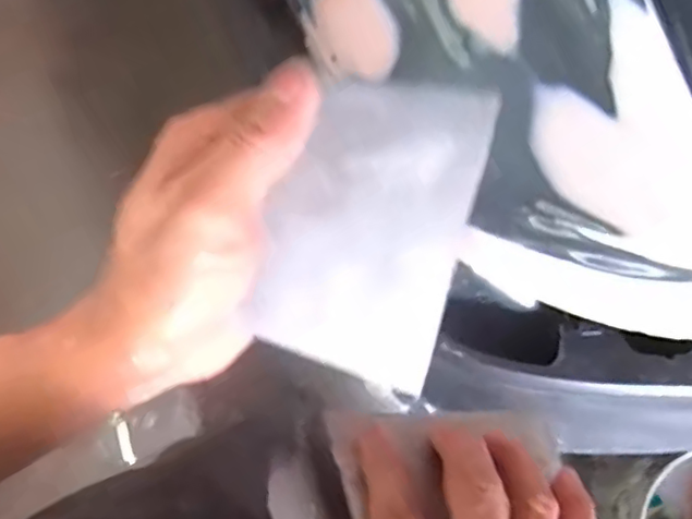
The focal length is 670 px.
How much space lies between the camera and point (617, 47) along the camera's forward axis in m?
0.35

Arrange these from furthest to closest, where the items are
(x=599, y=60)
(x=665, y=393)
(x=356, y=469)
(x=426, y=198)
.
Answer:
(x=665, y=393)
(x=599, y=60)
(x=356, y=469)
(x=426, y=198)

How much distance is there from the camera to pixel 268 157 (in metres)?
0.25

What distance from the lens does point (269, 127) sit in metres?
0.25

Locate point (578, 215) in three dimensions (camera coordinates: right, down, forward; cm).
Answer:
(12.8, -2.4, 37.0)

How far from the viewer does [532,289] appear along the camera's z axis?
1.855 feet

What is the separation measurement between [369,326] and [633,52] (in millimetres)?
207

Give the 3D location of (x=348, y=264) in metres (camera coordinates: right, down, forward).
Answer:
(0.001, 0.002, 0.274)

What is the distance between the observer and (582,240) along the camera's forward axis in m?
0.37

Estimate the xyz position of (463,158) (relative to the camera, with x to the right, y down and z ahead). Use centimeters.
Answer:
(4.7, -4.0, 26.7)

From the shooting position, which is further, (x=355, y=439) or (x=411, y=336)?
(x=355, y=439)

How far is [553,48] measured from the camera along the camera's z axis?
370 mm

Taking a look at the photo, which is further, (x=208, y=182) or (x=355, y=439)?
(x=355, y=439)

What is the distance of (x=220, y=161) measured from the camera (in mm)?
243

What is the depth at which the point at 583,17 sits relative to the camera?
35.7 centimetres

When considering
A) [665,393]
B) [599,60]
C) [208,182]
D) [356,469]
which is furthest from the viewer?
[665,393]

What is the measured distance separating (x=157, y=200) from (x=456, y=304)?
1.299 ft

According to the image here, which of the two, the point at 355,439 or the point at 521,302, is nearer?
the point at 355,439

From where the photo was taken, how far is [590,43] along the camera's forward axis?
1.174 feet

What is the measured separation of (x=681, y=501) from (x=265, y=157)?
1.15 metres

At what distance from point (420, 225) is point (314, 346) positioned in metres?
0.07

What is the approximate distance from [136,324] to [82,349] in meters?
0.03

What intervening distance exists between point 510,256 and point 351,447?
1.001 ft
